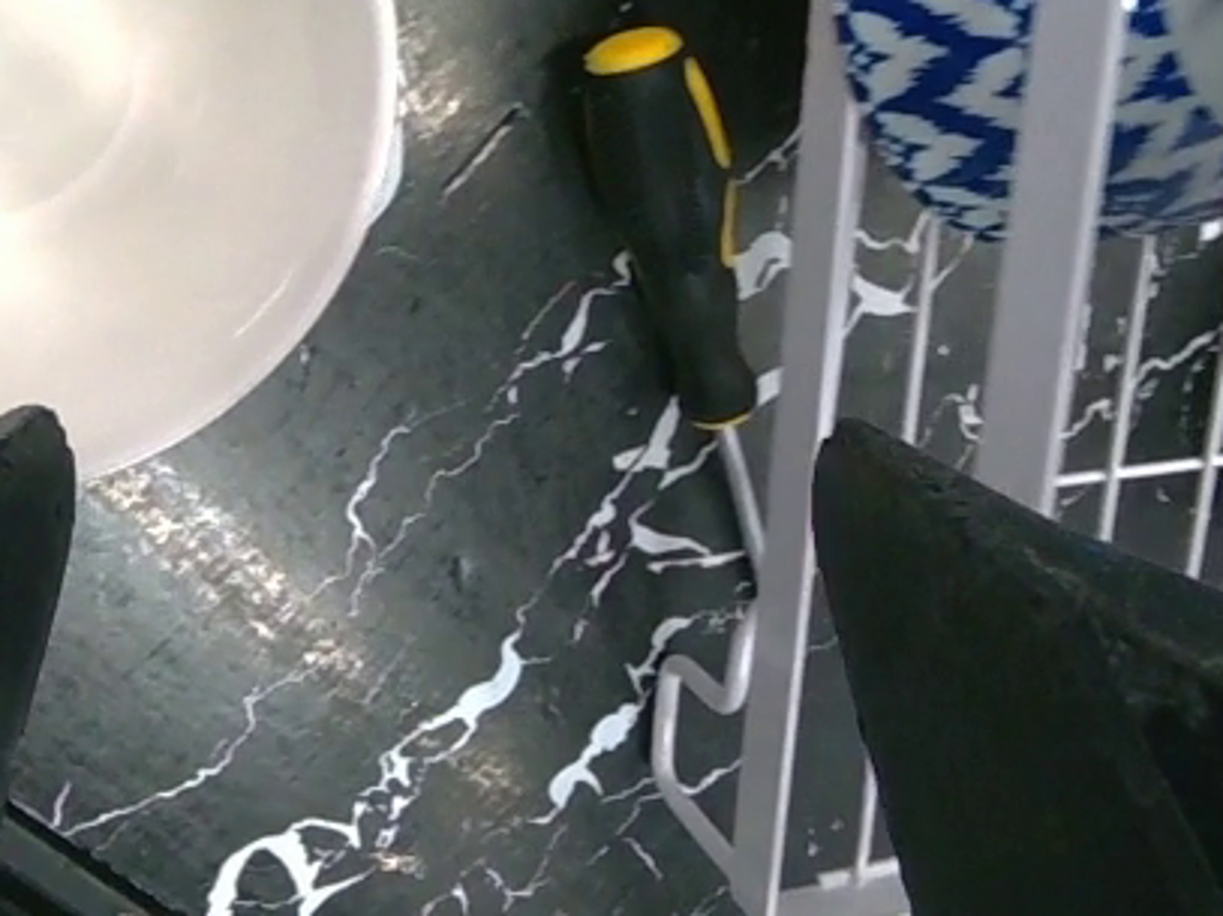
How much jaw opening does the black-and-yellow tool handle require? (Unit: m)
0.021 m
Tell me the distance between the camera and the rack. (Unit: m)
0.260 m
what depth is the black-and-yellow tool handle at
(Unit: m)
0.240 m
